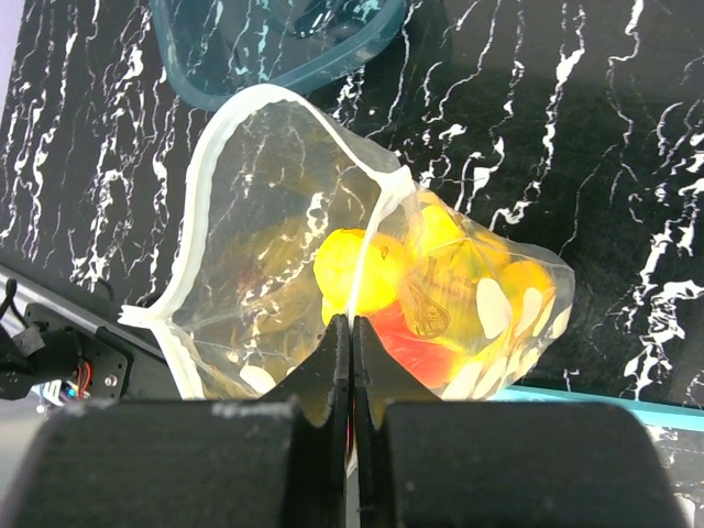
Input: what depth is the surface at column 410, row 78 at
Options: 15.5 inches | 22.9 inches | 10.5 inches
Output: 15.5 inches
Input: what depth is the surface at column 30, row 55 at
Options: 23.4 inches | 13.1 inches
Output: 23.4 inches
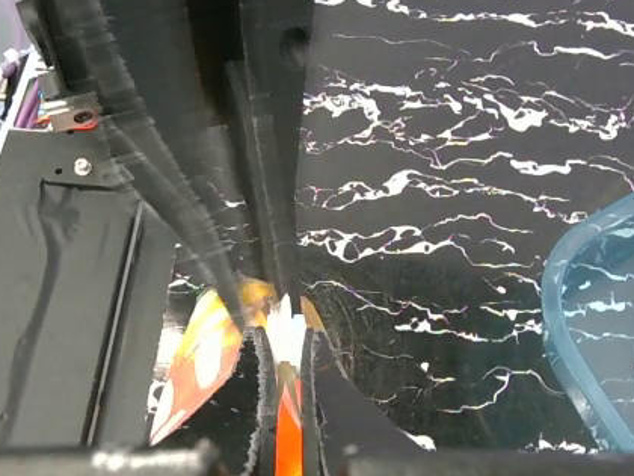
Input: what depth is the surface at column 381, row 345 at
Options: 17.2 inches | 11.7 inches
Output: 17.2 inches
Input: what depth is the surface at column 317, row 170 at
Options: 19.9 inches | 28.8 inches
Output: 19.9 inches
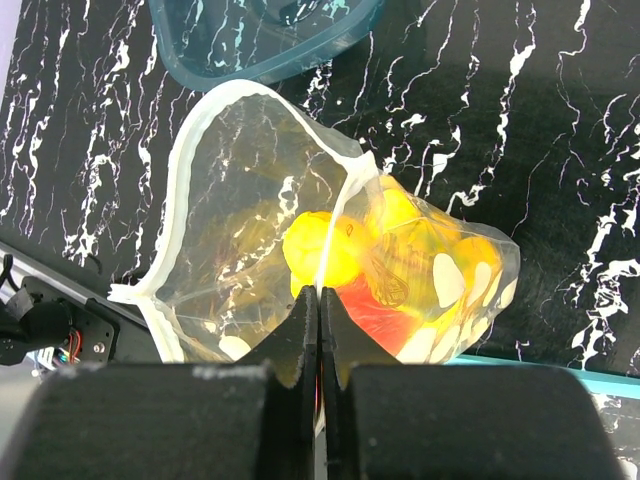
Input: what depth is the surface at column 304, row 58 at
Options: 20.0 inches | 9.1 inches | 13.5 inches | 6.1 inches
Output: 13.5 inches
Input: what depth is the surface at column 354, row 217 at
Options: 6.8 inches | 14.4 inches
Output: 6.8 inches
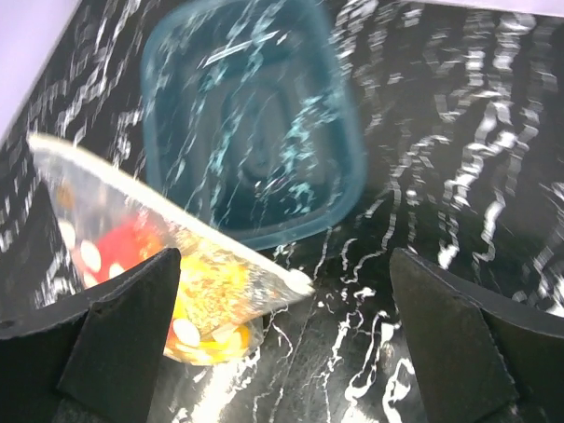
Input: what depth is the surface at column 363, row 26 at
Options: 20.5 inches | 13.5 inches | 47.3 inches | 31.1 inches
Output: 20.5 inches
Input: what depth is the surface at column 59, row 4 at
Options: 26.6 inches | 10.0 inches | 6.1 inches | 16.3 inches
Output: 26.6 inches
